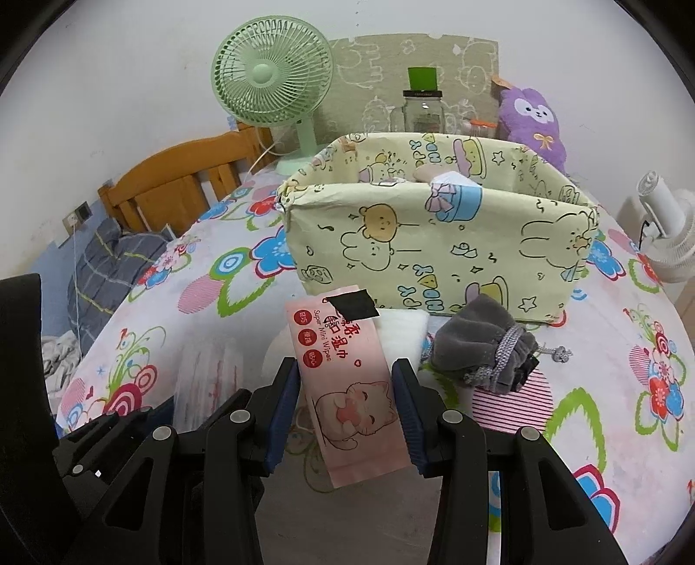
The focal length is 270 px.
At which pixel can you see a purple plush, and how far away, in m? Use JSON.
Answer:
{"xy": [534, 117], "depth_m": 0.319}

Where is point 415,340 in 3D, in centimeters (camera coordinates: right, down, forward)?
(3.8, 2.3, 14.1)

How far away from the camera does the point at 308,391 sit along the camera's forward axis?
11.1 centimetres

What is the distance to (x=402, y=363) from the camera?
0.363ft

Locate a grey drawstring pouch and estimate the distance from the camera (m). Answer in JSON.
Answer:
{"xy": [482, 348], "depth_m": 0.126}

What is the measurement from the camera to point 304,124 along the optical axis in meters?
0.44

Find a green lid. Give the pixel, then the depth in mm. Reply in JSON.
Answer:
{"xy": [423, 79], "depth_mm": 327}

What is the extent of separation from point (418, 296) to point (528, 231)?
3.20 inches

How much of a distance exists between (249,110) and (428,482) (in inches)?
20.28

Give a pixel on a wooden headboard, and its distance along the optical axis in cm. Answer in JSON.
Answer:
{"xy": [174, 187], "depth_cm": 70.8}

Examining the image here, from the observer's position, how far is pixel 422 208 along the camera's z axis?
12.3 centimetres

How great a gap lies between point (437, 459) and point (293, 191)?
0.14 meters

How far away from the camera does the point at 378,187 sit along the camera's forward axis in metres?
0.12

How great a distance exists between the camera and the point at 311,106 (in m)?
0.36

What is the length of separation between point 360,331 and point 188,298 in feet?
0.69

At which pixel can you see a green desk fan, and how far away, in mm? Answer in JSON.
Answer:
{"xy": [272, 85], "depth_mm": 307}

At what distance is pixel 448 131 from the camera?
484 millimetres

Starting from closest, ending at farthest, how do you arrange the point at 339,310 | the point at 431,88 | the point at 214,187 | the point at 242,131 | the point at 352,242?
1. the point at 339,310
2. the point at 352,242
3. the point at 431,88
4. the point at 242,131
5. the point at 214,187

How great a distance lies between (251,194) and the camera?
430 millimetres

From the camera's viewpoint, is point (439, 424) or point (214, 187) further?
point (214, 187)

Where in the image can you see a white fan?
(665, 235)

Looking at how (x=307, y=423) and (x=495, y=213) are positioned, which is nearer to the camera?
(x=495, y=213)

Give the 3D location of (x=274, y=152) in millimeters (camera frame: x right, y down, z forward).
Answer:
(-183, -376, 601)
